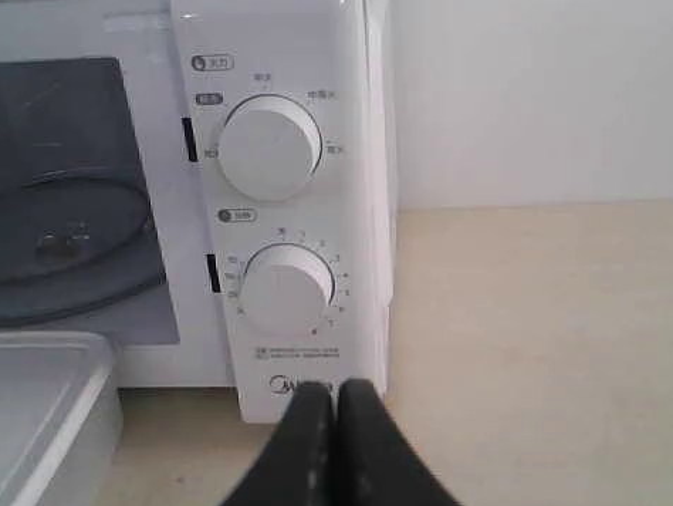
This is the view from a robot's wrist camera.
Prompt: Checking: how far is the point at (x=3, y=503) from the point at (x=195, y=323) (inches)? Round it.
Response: Somewhere around 5in.

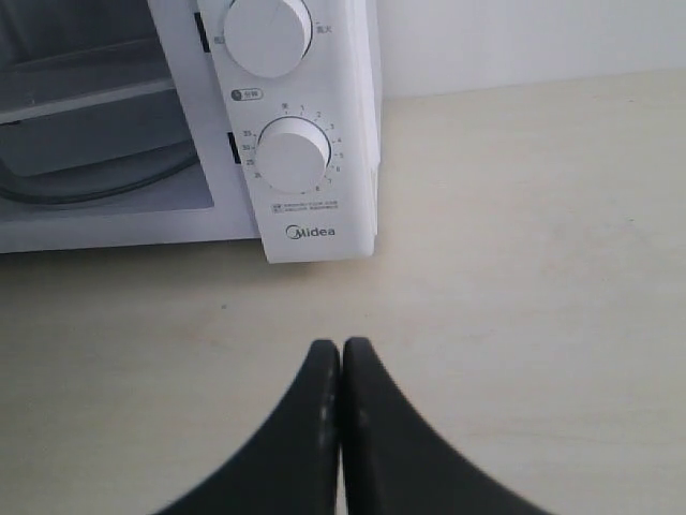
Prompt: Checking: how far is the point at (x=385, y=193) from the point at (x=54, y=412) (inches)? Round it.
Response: Somewhere around 12in.

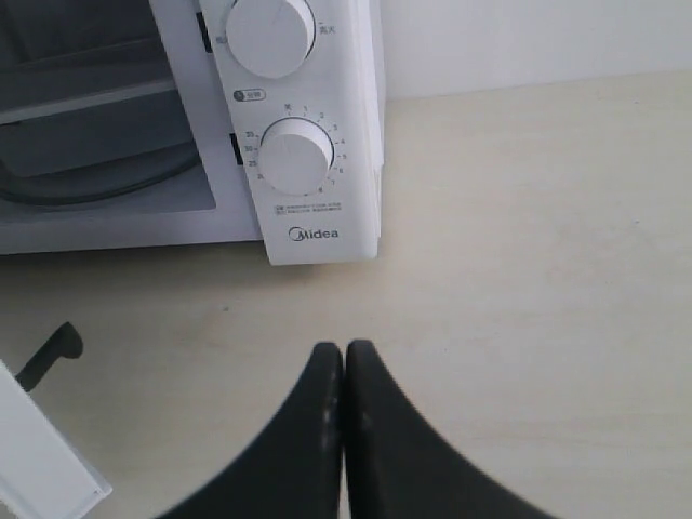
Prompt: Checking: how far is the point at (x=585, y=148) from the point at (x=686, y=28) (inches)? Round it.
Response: Somewhere around 9in.

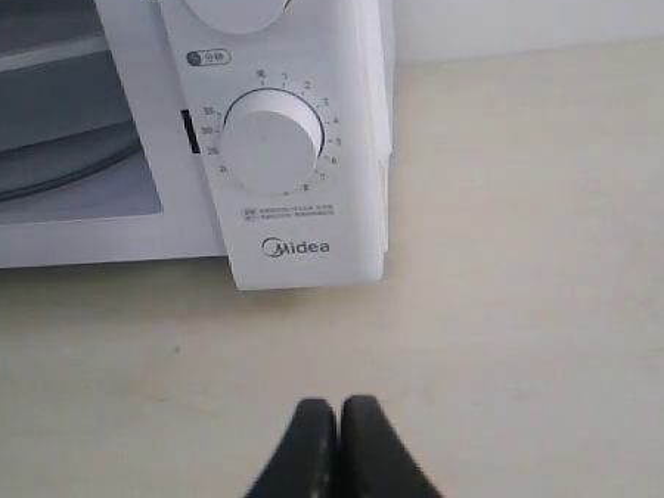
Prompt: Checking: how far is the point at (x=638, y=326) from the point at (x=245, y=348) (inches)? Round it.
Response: Somewhere around 8in.

